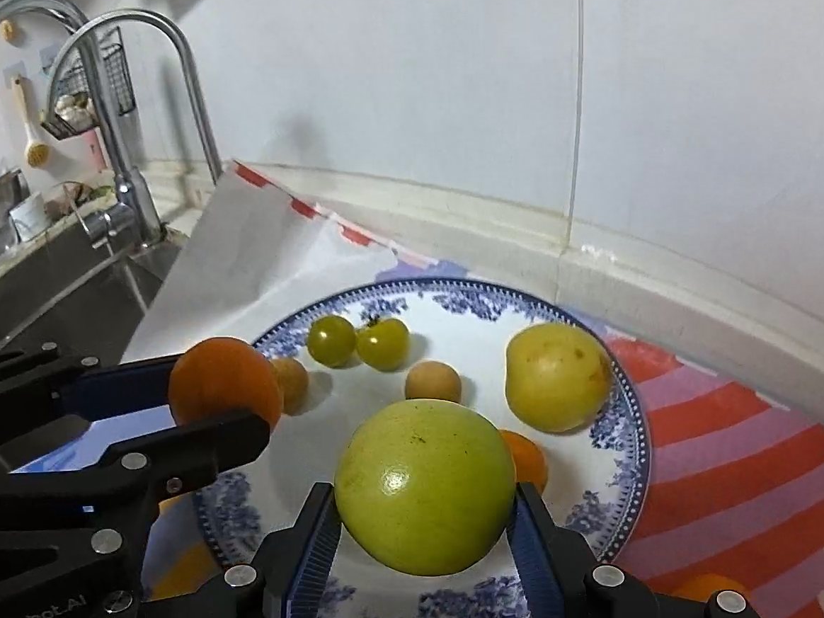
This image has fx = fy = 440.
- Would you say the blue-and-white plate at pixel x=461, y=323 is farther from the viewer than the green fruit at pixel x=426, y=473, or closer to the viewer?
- Farther
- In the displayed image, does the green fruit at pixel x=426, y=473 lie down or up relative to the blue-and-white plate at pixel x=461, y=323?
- Down
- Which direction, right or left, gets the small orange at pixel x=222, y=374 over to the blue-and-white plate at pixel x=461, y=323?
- Right
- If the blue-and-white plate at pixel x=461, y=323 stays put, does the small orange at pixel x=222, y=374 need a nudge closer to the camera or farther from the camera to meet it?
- Farther
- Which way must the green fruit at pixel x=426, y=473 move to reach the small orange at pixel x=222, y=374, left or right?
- Left
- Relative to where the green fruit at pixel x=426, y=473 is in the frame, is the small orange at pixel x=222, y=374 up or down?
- Up
